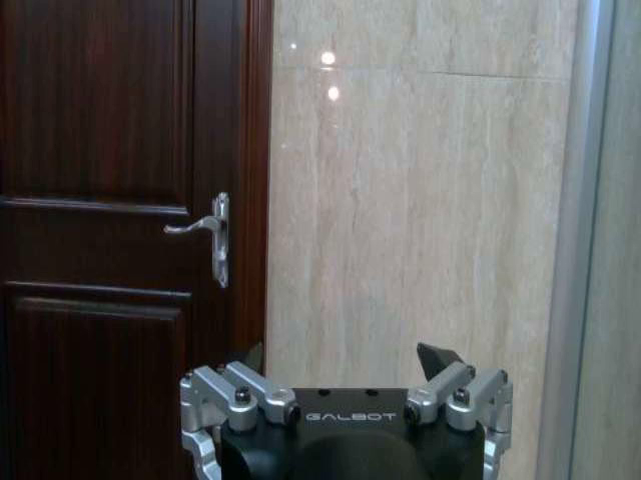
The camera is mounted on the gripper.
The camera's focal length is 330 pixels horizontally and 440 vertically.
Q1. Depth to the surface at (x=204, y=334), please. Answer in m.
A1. 0.703 meters

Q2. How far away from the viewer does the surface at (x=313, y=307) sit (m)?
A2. 0.589 meters

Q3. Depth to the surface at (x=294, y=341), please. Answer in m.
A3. 0.595 meters

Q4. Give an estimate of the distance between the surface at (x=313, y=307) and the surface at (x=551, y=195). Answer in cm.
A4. 44.2 centimeters

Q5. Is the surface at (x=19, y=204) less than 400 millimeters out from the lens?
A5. nope

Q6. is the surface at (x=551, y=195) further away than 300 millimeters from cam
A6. yep

